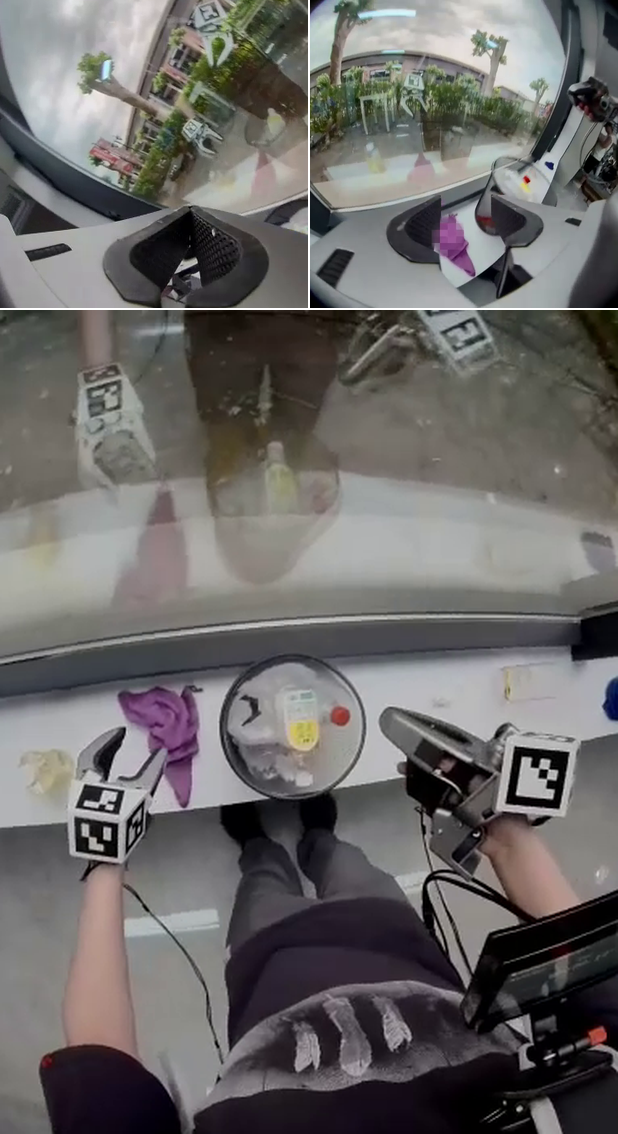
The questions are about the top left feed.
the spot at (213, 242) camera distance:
7.7 centimeters
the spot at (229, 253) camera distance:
6.2 centimeters
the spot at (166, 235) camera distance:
8.5 centimeters
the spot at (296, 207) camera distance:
28.3 centimeters
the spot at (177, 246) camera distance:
9.4 centimeters
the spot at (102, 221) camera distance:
161.3 centimeters
